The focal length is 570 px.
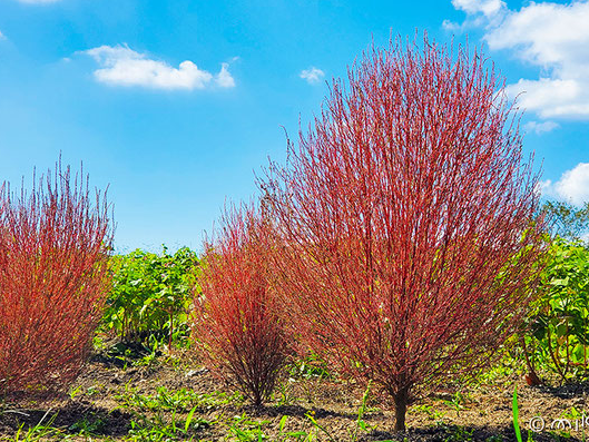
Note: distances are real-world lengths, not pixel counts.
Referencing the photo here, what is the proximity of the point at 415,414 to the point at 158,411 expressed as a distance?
8.57 ft

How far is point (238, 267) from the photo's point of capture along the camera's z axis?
577 centimetres

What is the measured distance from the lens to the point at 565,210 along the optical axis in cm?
3083

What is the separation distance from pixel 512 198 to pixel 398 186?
0.92m

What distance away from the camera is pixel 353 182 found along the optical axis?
14.2 ft

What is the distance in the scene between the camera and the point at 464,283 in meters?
4.22

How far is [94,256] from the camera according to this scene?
242 inches

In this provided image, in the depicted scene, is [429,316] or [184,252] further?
[184,252]

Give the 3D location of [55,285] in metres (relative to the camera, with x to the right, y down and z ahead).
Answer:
(-2.41, 0.65, 5.75)

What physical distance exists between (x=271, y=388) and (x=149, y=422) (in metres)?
1.24

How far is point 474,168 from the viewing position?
14.2ft

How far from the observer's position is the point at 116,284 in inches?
357

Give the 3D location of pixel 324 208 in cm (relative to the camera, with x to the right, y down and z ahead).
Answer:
(23, -9, 444)

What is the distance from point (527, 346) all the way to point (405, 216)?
354 centimetres

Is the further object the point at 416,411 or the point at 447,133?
the point at 416,411

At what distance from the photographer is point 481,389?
666 cm

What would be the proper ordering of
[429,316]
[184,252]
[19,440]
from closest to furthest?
[429,316], [19,440], [184,252]

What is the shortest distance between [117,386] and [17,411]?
2110mm

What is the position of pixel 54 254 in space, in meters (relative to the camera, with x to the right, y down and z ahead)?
(-2.45, 0.34, 5.84)

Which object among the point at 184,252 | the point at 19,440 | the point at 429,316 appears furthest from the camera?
the point at 184,252

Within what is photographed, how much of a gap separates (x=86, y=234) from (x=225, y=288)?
5.43ft

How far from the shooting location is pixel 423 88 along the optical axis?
4.40 meters

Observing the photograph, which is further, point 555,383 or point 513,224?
point 555,383
